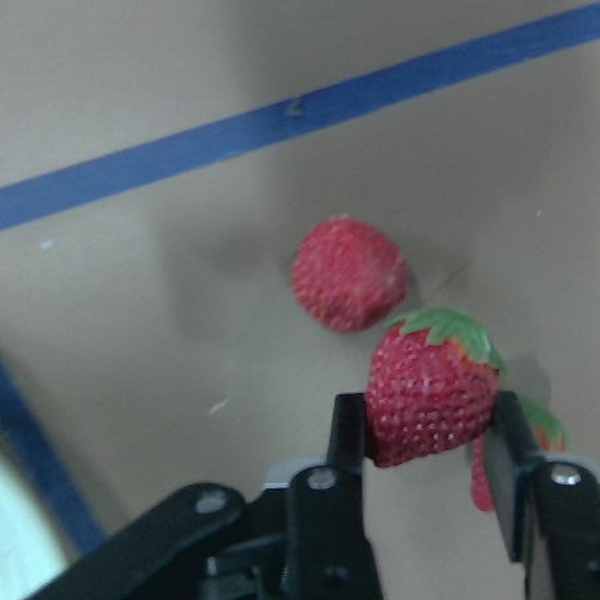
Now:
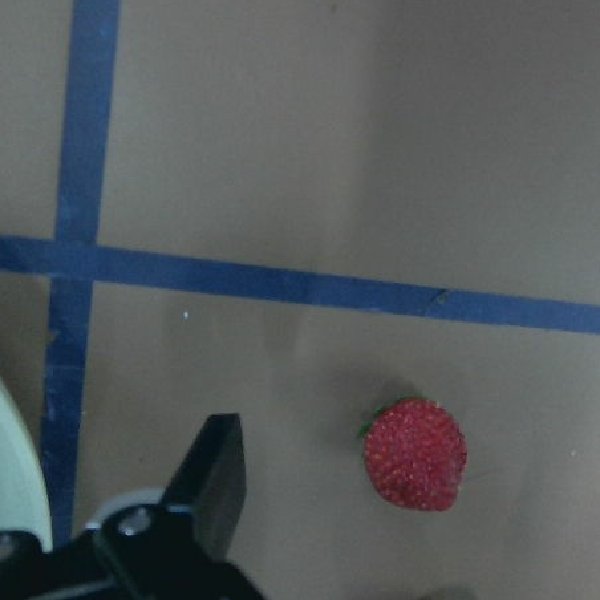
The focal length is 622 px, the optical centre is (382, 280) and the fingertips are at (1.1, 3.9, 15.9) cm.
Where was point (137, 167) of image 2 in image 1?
out of view
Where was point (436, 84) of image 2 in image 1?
out of view
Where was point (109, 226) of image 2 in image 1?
out of view
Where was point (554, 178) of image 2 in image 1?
out of view
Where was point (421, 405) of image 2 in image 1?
[325, 223]
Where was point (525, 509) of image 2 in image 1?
[507, 290]
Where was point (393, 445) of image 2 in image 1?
[311, 271]
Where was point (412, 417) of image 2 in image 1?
[318, 238]
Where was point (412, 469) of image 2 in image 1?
[334, 283]
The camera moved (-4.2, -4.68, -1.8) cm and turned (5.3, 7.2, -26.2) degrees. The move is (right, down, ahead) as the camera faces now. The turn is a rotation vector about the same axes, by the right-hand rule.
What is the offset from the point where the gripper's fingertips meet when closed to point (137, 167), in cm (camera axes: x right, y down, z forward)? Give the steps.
Same point in image 1: out of view, so can't triangulate
Estimated depth ~ 15.5 cm
Right of the camera = (x - centre x) * depth / focal length = (137 - 382) * 15.5 / 622 = -6.1 cm
Down from the camera = (y - centre y) * depth / focal length = (167 - 280) * 15.5 / 622 = -2.8 cm
From the fingertips = (right, down, depth) - fingertips = (-6.1, -2.8, 15.5) - (1.1, 3.9, 15.9) = (-7.2, -6.7, -0.4) cm
Would closing now pinch that exact spot? no
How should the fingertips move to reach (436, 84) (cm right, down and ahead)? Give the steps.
Same point in image 1: out of view, so can't triangulate
Estimated depth ~ 16.5 cm
Right of the camera = (x - centre x) * depth / focal length = (436 - 382) * 16.5 / 622 = 1.4 cm
Down from the camera = (y - centre y) * depth / focal length = (84 - 280) * 16.5 / 622 = -5.2 cm
From the fingertips = (right, down, depth) - fingertips = (1.4, -5.2, 16.5) - (1.1, 3.9, 15.9) = (0.3, -9.1, 0.6) cm
Would closing now pinch that exact spot? no
